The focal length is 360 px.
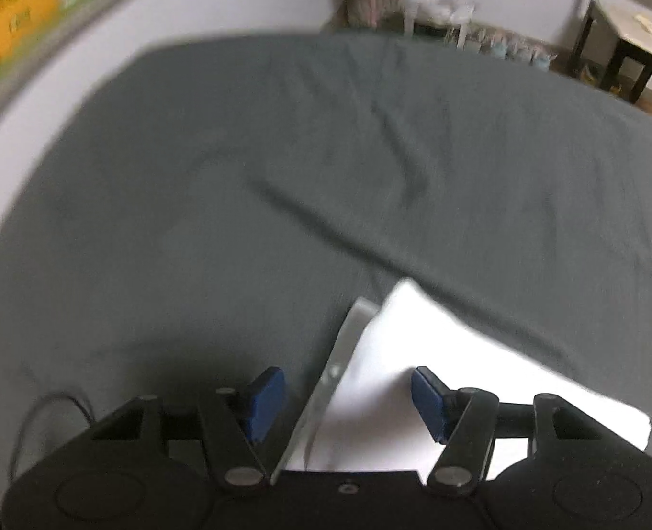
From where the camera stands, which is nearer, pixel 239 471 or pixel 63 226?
pixel 239 471

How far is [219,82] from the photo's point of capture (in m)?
0.375

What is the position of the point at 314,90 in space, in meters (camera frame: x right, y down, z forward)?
(-0.014, -0.181, 0.336)

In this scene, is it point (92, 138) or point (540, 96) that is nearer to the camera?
point (540, 96)

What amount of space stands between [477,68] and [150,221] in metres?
0.380

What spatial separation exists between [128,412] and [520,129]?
35.4 centimetres

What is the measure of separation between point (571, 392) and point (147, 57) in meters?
0.692

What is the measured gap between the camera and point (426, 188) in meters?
0.263

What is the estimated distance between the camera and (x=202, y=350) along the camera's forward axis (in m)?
0.234

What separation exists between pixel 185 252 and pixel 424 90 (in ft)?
0.899

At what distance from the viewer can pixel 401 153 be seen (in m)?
0.283

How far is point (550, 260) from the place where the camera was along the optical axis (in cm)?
21.4

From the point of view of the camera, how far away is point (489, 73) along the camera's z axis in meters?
0.327

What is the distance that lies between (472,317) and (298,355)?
11.4 centimetres

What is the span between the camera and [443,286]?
0.223 m

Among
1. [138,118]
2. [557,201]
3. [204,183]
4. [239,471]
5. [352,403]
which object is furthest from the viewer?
[138,118]

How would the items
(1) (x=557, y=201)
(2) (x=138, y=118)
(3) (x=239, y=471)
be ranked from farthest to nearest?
(2) (x=138, y=118)
(1) (x=557, y=201)
(3) (x=239, y=471)

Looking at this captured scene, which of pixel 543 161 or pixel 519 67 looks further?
pixel 519 67

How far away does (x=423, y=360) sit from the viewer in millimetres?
160

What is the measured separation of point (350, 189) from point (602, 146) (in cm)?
27.2

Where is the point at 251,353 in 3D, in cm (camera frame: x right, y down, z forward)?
(-5.1, 5.8, 22.9)

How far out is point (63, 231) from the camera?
0.315m

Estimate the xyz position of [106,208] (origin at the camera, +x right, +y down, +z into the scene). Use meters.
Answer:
(-0.231, -0.063, 0.317)
